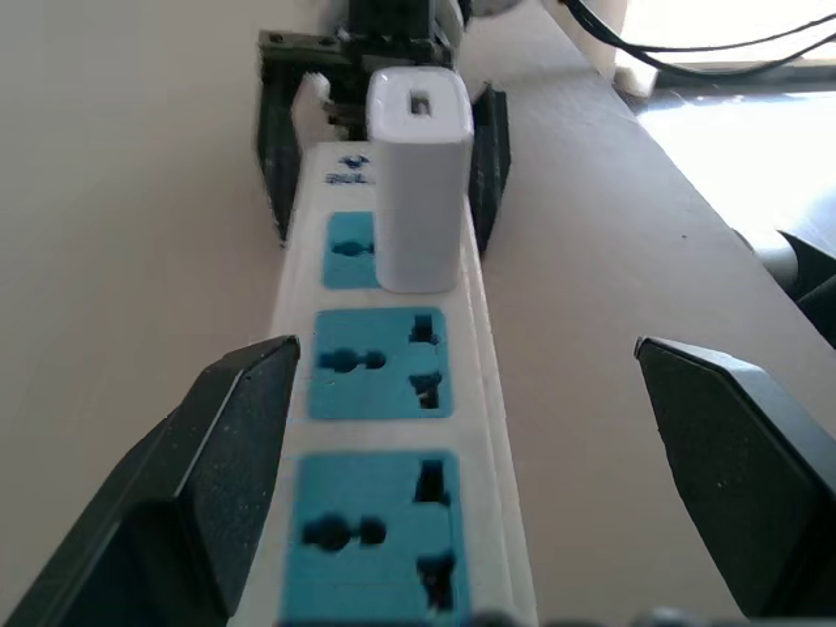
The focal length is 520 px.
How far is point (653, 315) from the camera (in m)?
0.184
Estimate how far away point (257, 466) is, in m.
0.083
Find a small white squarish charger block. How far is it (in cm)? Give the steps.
Pixel: (419, 110)
Opposite edges: (378, 180), (466, 180)
Size in the image = 466 − 378 = 88 px
True size ≈ 2.0 cm
Depth = focal length × true size ÷ size in the image = 520 × 2.0 ÷ 88 = 11.8 cm
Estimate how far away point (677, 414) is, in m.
0.088
